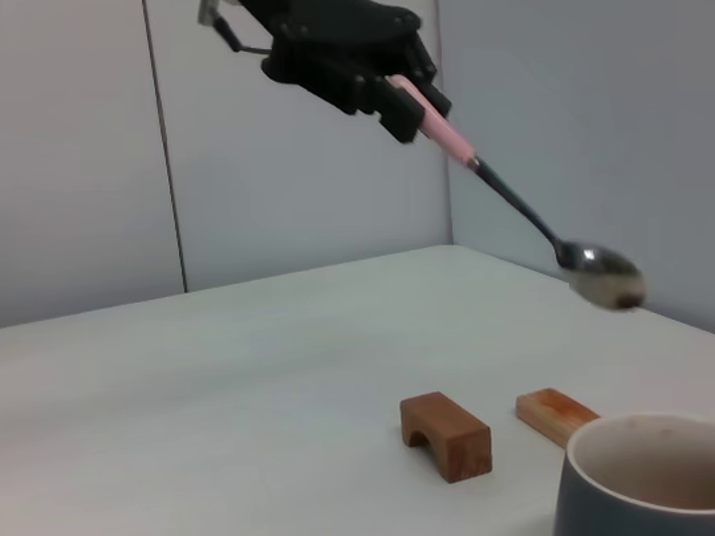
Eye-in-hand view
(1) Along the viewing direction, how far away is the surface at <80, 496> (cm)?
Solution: 47.6
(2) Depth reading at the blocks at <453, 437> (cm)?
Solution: 45.3
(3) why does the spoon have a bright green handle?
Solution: the spoon's handle is actually pink, not green.
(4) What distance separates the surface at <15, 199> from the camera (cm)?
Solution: 81.5
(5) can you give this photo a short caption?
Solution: robot gripper over a white table
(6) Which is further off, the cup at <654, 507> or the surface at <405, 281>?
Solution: surface at <405, 281>
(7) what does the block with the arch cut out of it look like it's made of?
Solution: reddish-brown wood
